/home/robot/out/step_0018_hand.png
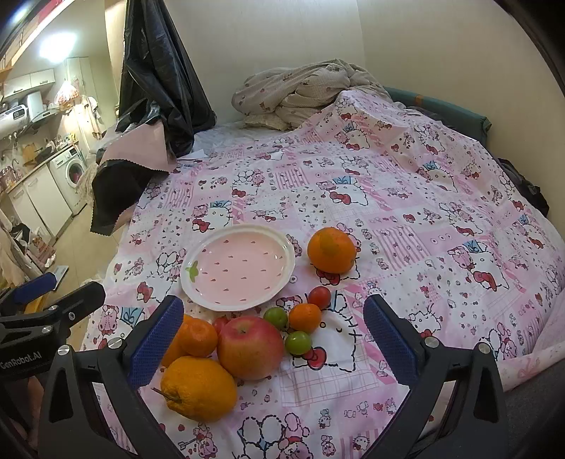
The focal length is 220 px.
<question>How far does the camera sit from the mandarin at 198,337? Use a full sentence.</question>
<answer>The camera's distance to the mandarin at 198,337 comes out to 20.9 cm.</answer>
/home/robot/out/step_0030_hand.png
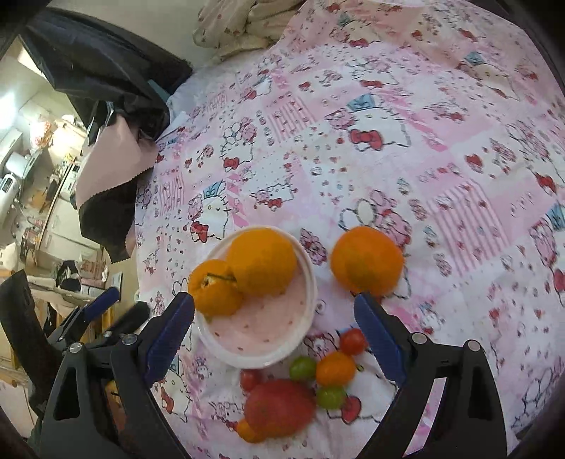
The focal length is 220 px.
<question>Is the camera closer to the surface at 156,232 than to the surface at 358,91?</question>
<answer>no</answer>
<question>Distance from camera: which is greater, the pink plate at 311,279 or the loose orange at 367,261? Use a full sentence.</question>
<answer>Looking at the pink plate at 311,279 and the loose orange at 367,261, the one further back is the pink plate.</answer>
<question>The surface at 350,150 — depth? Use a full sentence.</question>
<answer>The estimated depth of the surface at 350,150 from the camera is 29.3 cm.</answer>
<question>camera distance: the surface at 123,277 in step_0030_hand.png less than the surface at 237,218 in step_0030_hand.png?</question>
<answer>no</answer>
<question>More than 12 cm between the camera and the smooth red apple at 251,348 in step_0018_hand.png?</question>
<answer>yes</answer>
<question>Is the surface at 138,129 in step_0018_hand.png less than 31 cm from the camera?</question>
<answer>no</answer>
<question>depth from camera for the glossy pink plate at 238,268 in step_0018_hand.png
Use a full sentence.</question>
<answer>Along the camera's viewing axis, the glossy pink plate at 238,268 in step_0018_hand.png is 38.8 cm out.</answer>
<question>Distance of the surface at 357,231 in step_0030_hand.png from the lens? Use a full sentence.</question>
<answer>The surface at 357,231 in step_0030_hand.png lies at roughly 21.0 cm from the camera.</answer>
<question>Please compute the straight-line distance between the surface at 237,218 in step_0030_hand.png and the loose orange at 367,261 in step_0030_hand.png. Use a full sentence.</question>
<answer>Going straight from the surface at 237,218 in step_0030_hand.png to the loose orange at 367,261 in step_0030_hand.png covers 23.7 cm.</answer>
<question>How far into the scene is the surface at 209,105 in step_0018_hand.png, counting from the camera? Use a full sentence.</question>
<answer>The range from the camera to the surface at 209,105 in step_0018_hand.png is 139.8 cm.</answer>
